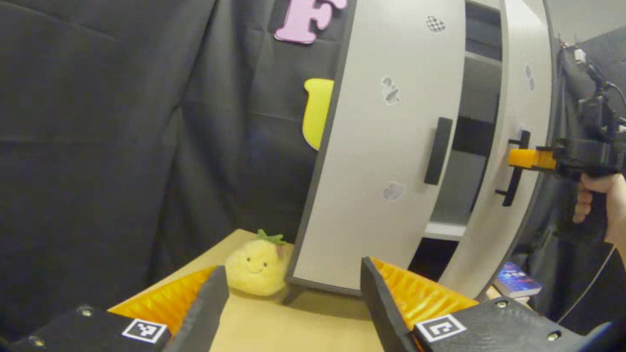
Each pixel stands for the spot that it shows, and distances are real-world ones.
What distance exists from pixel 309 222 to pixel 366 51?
457 millimetres

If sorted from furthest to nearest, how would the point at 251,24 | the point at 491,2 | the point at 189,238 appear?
1. the point at 189,238
2. the point at 251,24
3. the point at 491,2

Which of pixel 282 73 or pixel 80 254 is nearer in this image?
pixel 80 254

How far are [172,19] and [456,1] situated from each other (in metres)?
1.02

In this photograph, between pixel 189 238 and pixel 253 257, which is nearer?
pixel 253 257

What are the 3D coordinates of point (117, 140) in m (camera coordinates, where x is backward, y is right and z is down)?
(-0.760, -0.667, -0.111)

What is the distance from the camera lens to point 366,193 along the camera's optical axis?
1.965 ft

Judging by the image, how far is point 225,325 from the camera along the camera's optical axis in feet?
1.98

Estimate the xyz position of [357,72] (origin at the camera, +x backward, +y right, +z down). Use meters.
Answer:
(-0.546, 0.100, -0.250)

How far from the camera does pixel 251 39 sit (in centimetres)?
104.6

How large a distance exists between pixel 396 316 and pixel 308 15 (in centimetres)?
126.1

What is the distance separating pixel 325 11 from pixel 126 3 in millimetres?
834

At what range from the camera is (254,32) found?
1041 mm

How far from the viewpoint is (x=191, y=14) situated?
900 millimetres

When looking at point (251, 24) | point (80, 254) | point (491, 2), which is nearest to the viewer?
point (491, 2)

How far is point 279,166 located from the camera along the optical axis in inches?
45.30

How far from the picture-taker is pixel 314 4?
3.287 feet

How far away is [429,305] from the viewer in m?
0.10

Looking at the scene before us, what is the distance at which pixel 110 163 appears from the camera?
2.477ft

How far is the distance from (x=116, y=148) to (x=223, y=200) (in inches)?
21.95

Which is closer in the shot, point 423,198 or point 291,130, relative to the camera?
point 423,198

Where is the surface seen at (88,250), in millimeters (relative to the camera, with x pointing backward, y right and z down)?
(-705, -777, 355)

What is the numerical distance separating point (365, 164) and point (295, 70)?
69.0cm
